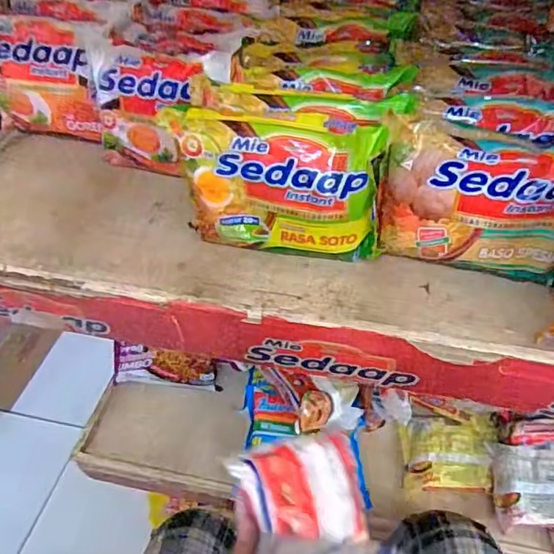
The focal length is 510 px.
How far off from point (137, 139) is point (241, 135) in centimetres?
14.5

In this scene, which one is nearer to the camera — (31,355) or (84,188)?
(84,188)

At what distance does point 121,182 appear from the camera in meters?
0.466

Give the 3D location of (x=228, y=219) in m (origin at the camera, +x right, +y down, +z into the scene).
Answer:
(-0.033, -0.041, 0.369)

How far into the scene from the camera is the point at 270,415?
662 mm

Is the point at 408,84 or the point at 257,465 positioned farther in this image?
the point at 408,84

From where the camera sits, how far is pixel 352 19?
1.364ft

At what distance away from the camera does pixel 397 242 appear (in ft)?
1.163

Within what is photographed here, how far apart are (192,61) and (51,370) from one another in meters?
1.290

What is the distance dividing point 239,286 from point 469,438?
0.445 metres

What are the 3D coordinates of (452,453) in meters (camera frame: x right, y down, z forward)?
(0.228, 0.229, 0.644)

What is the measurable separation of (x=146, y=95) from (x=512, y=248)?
297 mm

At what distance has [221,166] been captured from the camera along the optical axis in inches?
13.53

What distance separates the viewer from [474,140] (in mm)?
316

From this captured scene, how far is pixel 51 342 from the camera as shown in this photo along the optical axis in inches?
57.90

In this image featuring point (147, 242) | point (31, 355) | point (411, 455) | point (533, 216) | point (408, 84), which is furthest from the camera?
point (31, 355)

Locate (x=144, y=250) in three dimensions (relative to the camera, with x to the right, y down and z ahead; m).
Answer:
(-0.101, -0.020, 0.405)

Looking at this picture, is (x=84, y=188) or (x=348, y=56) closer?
(x=348, y=56)

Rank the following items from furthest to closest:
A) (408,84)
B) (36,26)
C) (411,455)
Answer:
(411,455) → (36,26) → (408,84)

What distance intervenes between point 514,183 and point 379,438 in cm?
51.1

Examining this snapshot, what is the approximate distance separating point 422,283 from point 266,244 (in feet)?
0.382

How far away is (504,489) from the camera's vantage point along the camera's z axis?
23.73 inches

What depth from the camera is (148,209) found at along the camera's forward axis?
435mm
